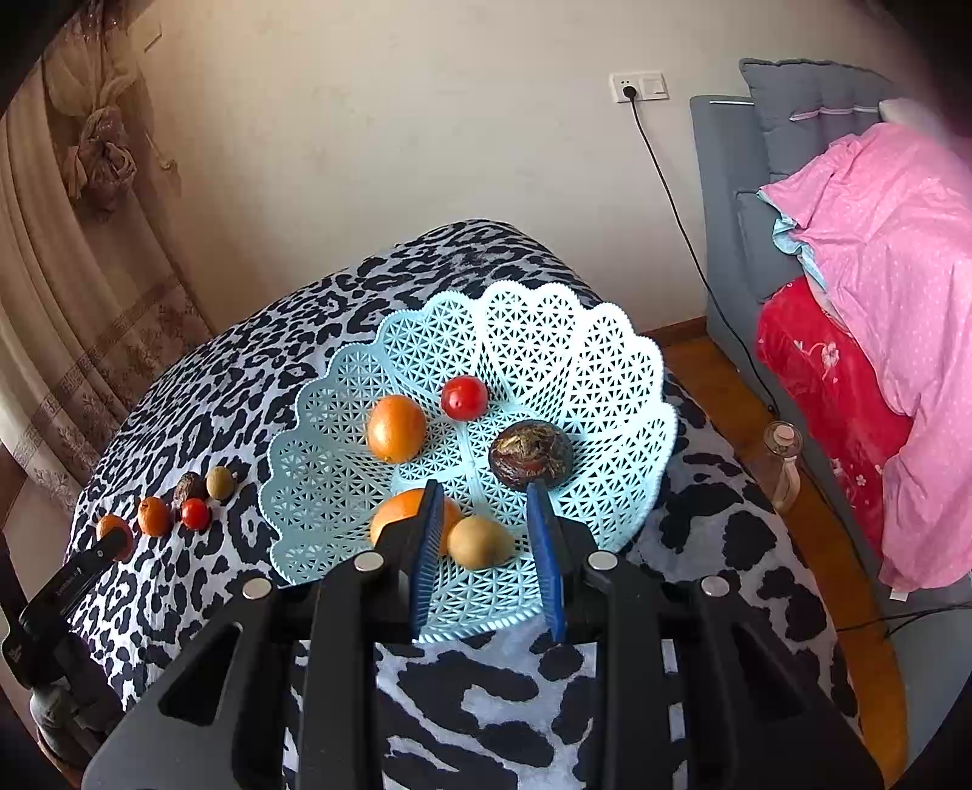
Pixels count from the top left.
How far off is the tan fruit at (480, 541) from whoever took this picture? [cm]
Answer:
15.2 centimetres.
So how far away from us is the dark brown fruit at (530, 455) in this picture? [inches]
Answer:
The depth is 7.0 inches.
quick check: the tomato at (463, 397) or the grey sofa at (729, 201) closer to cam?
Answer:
Looks like the tomato.
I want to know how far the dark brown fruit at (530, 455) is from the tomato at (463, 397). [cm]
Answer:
Roughly 6.6 centimetres.
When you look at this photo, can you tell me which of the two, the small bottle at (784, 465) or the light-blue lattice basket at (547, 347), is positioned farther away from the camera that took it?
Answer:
The small bottle is further away.
